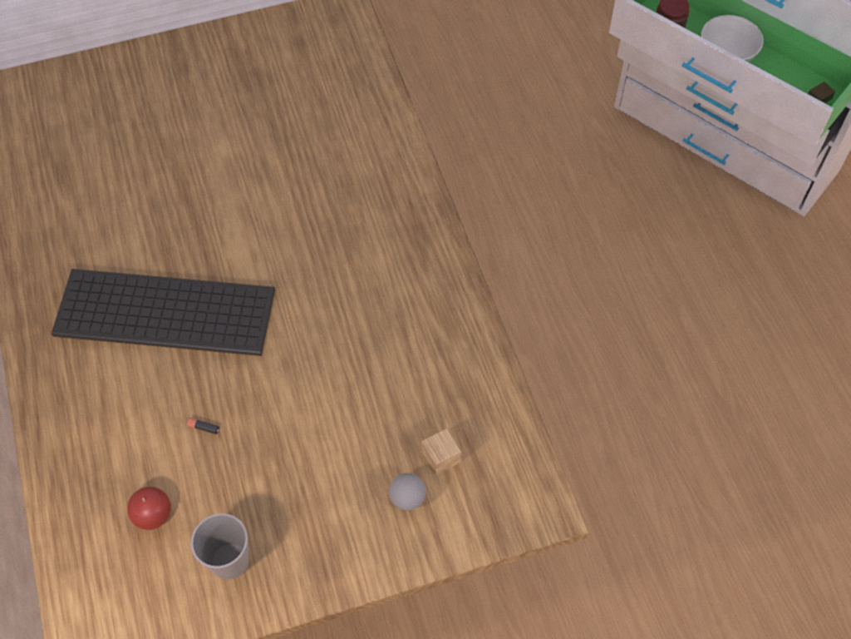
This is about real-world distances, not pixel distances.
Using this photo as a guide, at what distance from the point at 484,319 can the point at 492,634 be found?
0.881 m

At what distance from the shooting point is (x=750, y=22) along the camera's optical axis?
8.704ft

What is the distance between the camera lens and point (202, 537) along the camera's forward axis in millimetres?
1632

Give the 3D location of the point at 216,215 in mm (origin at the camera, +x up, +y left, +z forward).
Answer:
(188, 376, 2000)

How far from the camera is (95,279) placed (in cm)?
191.5

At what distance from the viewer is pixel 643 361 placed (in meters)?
2.766

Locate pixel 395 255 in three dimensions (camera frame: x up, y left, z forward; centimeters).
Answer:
(11.2, 5.3, 195.4)

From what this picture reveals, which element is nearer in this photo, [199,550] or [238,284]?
[199,550]

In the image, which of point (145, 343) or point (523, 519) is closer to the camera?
point (523, 519)

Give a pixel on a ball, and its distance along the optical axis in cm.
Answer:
(407, 491), 167.8 cm

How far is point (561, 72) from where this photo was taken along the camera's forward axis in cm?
323.9

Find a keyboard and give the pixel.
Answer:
(164, 312)

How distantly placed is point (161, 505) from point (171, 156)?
70.6 centimetres

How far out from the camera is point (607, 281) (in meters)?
2.883

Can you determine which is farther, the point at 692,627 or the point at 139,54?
the point at 692,627

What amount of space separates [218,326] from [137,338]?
0.448ft

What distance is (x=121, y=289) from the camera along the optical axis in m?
1.904

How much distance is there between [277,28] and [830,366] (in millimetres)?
1568

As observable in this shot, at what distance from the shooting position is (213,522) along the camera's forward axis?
1.631m
